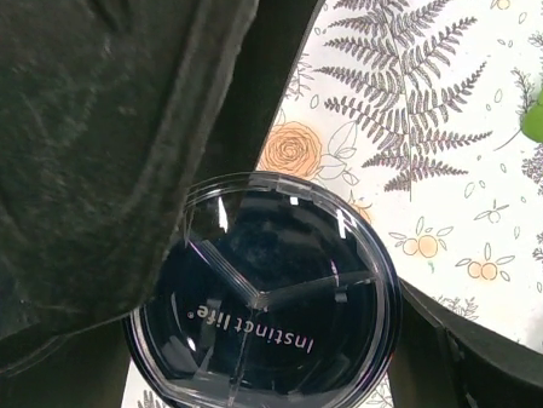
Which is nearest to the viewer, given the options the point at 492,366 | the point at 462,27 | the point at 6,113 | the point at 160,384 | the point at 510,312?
the point at 6,113

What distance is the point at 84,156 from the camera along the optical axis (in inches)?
2.02

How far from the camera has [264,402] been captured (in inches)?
4.85

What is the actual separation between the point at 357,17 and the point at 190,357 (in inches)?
9.80

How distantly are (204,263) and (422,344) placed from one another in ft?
0.189

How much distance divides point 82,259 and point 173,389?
0.082 m

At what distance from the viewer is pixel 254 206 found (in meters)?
0.126

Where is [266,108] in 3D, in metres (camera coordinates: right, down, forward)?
(-0.001, -0.024, 0.119)

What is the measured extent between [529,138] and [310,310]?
8.64 inches

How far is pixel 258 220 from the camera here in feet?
0.414

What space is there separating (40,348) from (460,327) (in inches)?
3.31

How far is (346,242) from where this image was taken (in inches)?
4.99

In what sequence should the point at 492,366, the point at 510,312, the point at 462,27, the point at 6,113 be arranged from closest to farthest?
the point at 6,113 < the point at 492,366 < the point at 510,312 < the point at 462,27

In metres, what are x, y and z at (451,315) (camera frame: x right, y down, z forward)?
(0.041, 0.025, 0.108)

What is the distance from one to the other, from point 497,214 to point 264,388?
0.205 metres

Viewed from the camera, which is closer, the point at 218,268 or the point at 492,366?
the point at 492,366

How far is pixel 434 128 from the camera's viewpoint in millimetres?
286

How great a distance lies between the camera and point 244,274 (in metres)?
0.125

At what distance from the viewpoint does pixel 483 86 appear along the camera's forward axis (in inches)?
11.32

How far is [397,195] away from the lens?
28.2 cm

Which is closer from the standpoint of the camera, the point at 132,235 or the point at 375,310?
the point at 132,235

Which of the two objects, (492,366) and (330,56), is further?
(330,56)

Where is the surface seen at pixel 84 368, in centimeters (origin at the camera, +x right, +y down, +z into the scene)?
(-4.0, 3.5, 9.8)
